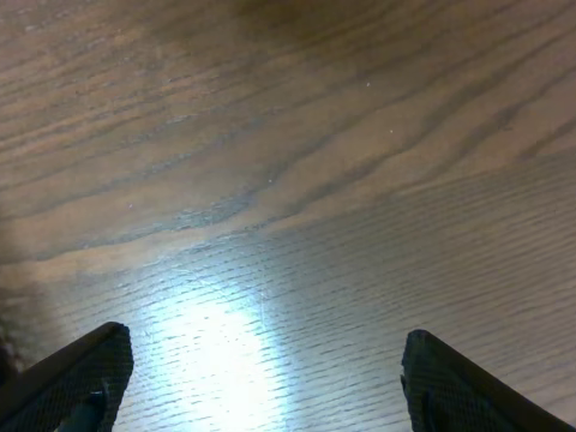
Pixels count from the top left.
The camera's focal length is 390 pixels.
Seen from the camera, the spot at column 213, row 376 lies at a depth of 232mm.
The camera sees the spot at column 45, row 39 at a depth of 185mm.
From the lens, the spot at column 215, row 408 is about 237mm away.
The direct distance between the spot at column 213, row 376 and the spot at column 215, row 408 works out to 23mm.
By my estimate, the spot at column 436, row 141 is 209mm from the camera.
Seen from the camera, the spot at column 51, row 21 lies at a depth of 184mm.
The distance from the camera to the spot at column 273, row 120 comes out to 201mm.
